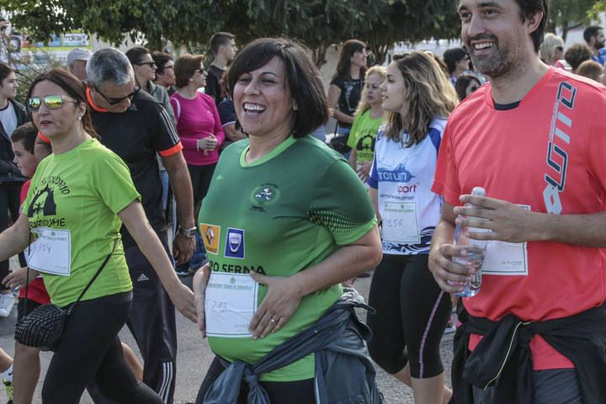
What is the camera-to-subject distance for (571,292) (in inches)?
98.0

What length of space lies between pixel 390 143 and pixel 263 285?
81.9 inches

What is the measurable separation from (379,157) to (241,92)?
189 centimetres

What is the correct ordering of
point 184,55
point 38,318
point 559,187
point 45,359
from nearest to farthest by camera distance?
point 559,187 < point 38,318 < point 45,359 < point 184,55

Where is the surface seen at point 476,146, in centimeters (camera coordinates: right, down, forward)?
(56, -18, 265)

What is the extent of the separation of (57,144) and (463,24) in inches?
80.8

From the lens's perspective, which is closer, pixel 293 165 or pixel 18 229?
pixel 293 165

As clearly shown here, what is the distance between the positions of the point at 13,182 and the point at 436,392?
4569 millimetres

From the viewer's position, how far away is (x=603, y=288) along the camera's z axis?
2543 mm

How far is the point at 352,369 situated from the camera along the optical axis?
2.76m

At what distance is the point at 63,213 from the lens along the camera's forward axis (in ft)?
12.0

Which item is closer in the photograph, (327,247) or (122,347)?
(327,247)

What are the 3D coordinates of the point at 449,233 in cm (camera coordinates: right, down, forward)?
(53, 11, 296)

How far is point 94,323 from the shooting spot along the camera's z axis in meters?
3.65

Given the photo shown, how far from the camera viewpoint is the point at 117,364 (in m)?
3.88

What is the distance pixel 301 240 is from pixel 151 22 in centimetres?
1196

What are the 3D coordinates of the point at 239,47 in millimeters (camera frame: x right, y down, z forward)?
(-1320, -3209, 17156)

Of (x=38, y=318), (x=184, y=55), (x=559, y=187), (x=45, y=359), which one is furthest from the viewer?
(x=184, y=55)

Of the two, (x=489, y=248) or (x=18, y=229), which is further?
(x=18, y=229)

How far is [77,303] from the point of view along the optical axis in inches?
145

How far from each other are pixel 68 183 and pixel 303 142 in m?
1.37

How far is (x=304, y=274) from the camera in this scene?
2684mm

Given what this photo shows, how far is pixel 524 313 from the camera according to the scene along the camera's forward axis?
2543mm
